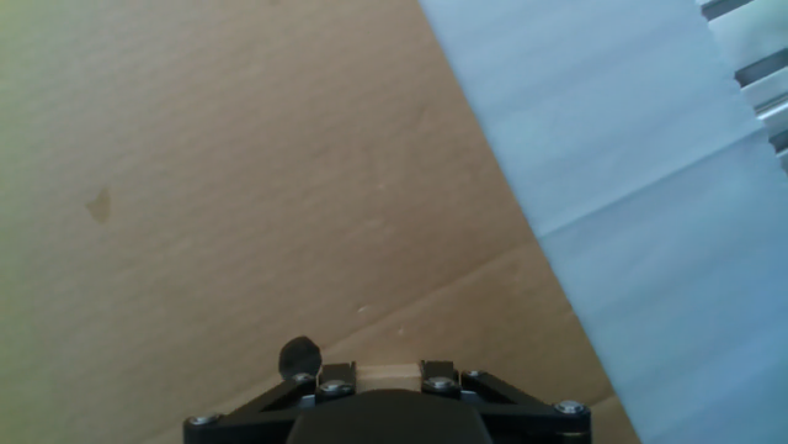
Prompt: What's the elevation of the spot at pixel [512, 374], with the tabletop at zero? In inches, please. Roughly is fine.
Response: 0

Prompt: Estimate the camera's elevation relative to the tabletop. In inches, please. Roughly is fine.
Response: 11

